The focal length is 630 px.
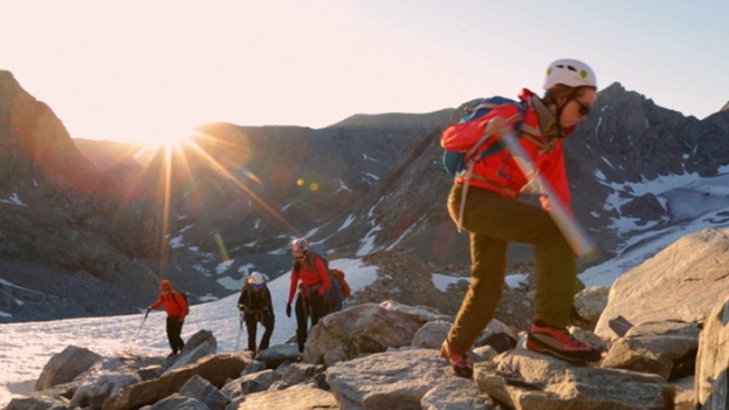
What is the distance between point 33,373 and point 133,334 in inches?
219

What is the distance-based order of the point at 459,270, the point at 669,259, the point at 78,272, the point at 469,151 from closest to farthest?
the point at 469,151
the point at 669,259
the point at 459,270
the point at 78,272

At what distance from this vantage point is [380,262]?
1124 inches

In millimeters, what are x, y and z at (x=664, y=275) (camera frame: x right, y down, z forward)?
(3507, 829, 7341)

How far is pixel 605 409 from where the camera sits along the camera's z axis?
4062mm

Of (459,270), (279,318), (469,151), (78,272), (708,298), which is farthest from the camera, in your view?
(78,272)

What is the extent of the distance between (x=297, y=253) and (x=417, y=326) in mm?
4651

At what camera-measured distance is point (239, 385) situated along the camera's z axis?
961 cm

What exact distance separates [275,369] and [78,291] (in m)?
69.3

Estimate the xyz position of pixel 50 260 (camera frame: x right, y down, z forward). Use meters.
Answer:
(-37.99, 6.74, 76.95)

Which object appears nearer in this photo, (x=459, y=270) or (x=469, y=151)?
(x=469, y=151)

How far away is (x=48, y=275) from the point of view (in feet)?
243

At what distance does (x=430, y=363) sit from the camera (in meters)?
6.00

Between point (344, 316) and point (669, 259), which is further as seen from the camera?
point (344, 316)

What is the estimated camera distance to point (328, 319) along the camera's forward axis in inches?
389

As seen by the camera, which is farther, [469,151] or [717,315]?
[469,151]

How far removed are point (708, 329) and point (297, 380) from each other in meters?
5.27

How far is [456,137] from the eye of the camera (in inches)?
192

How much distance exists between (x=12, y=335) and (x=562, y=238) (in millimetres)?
27520

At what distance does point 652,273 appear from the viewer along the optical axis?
25.2 ft

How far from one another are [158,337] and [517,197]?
22377 millimetres

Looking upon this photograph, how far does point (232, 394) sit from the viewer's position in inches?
371

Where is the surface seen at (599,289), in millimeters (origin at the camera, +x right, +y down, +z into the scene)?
(4721, 1702, 12601)
